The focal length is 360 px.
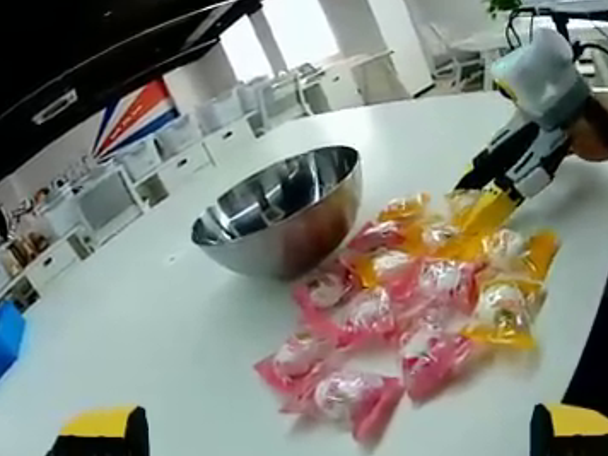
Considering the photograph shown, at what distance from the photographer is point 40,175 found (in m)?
6.26

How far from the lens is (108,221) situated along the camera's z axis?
218.1cm

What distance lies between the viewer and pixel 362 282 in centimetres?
30.4

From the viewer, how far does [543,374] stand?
0.549 feet

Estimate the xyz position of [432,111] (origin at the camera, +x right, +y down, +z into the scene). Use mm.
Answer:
(275, -255, 718)

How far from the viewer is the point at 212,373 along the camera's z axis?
0.31 metres

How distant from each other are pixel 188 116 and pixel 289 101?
878mm

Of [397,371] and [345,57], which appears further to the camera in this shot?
[345,57]

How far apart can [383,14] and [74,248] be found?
3.91 metres

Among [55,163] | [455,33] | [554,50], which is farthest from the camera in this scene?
[55,163]

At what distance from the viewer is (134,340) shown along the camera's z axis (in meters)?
0.43

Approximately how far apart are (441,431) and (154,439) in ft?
0.79

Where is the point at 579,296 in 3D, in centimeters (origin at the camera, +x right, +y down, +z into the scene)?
(19.4, 4.8, 19.7)

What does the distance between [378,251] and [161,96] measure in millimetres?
7554

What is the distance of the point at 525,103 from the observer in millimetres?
255

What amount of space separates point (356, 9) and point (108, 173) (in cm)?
331.7

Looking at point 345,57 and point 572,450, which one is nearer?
point 572,450

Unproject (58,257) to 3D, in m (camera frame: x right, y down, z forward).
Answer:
(-1.630, 0.176, 1.972)

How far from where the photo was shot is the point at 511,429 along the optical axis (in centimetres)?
15.1

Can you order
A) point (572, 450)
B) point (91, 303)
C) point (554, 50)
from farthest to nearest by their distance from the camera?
1. point (91, 303)
2. point (554, 50)
3. point (572, 450)

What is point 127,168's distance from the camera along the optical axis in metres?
2.19

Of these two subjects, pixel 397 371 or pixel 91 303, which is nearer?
pixel 397 371

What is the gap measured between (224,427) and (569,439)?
245mm
